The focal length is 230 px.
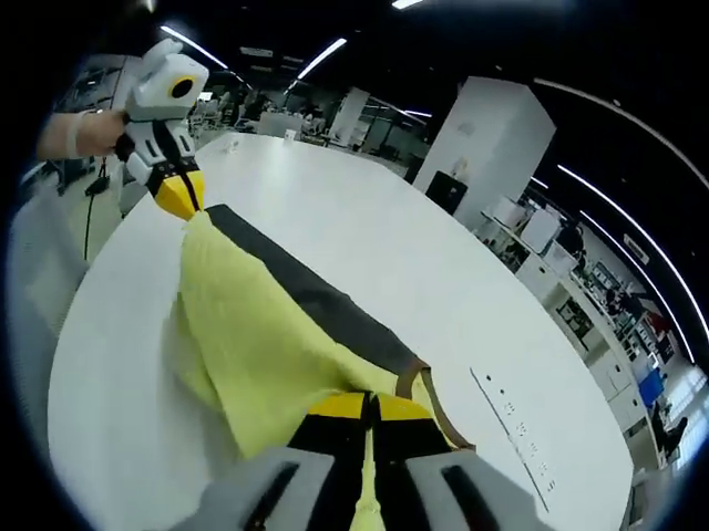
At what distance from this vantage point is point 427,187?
2709 millimetres

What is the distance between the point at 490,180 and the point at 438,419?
268.3cm

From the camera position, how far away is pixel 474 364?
1.023 ft

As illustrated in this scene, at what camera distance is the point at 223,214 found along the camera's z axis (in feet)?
1.191

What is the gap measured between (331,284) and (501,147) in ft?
8.716

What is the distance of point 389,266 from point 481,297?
9.31 inches

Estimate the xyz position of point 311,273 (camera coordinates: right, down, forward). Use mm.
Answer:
(-79, -13, 334)

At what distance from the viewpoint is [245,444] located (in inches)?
4.57

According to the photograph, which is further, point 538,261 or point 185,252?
point 538,261

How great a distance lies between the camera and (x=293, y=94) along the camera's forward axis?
3.880 metres

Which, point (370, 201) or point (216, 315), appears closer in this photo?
point (216, 315)

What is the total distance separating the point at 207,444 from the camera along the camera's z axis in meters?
0.114

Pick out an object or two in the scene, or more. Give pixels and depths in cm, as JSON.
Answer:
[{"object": "table", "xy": [366, 243], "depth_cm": 46.7}, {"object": "white strip", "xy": [515, 431], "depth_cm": 23.0}, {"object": "garment", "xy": [260, 333], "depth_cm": 14.7}]

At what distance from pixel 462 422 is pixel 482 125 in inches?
114.67

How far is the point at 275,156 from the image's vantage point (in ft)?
2.560

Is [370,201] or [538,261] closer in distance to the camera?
[370,201]

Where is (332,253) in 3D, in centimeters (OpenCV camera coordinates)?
(-5.7, -4.9, 39.6)

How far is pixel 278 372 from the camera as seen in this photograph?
14.5cm
